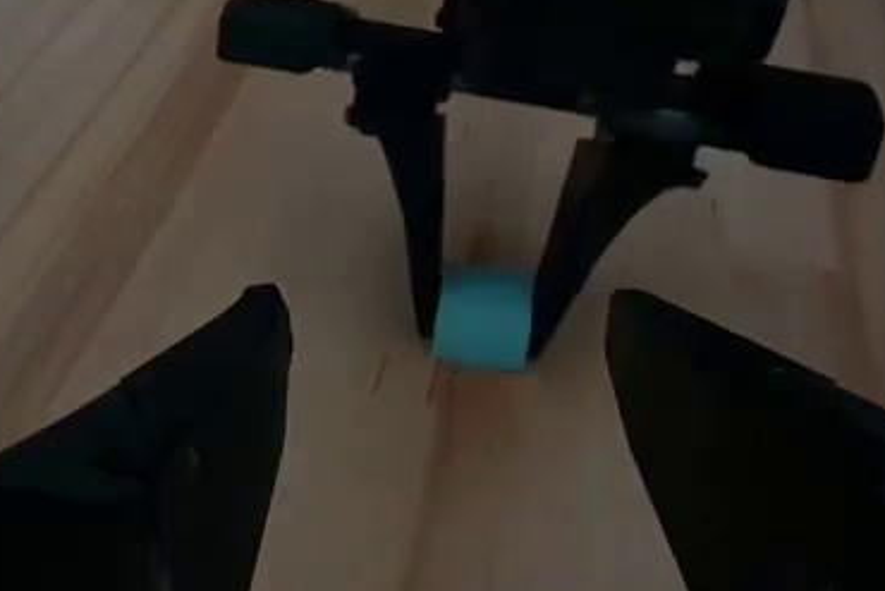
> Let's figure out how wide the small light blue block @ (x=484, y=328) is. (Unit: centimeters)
2.8 centimetres
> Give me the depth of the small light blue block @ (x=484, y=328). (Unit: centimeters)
24.1 centimetres
